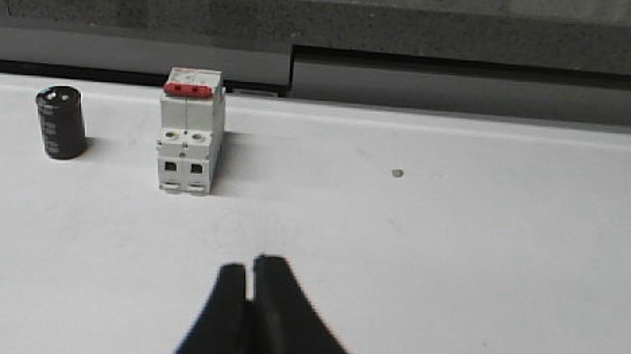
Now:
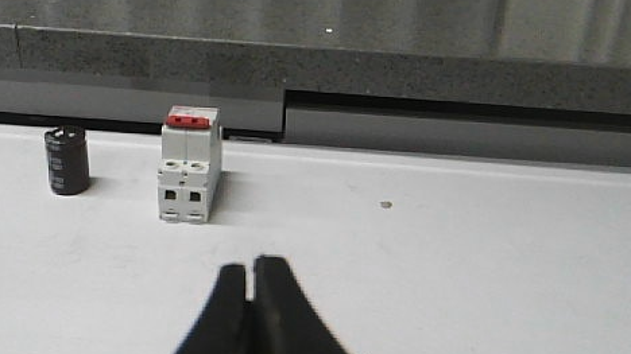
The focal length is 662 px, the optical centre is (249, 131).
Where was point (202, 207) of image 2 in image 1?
[204, 179]
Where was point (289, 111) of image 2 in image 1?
[297, 64]
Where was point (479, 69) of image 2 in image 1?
[504, 27]
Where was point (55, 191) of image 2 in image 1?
[50, 155]
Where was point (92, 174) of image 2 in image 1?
[88, 134]
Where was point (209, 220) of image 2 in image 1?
[211, 190]
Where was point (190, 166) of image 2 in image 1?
[191, 137]
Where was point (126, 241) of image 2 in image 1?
[124, 215]
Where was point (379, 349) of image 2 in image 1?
[387, 343]
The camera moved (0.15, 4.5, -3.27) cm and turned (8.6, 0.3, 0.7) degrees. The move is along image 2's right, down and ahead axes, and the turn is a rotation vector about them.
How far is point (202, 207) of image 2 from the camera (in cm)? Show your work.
Match in image 1: (204, 179)
Lens distortion: small
With the camera's turn undone = (204, 179) rotated by (-8.6, -0.3, -0.7) degrees = (201, 281)
Parallax in y = 281 - 207 = 74 px
Pixels from centre = 281 - 131 = 150 px
Depth = (focal length * move down - pixels from centre * move ahead) / parallax = (662 * 4.5 - 150 * (-3.27)) / 74 = (2979 - (-490.5)) / 74 = 3469.5 / 74 = 46.9 cm
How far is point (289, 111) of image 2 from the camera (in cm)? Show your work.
Match in image 1: (297, 64)
Lens distortion: small
With the camera's turn undone = (297, 64) rotated by (-8.6, -0.3, -0.7) degrees = (293, 163)
Parallax in y = 163 - 111 = 52 px
Pixels from centre = 163 - 131 = 32 px
Depth = (focal length * move down - pixels from centre * move ahead) / parallax = (662 * 4.5 - 32 * (-3.27)) / 52 = (2979 - (-104.64)) / 52 = 3083.64 / 52 = 59.3 cm
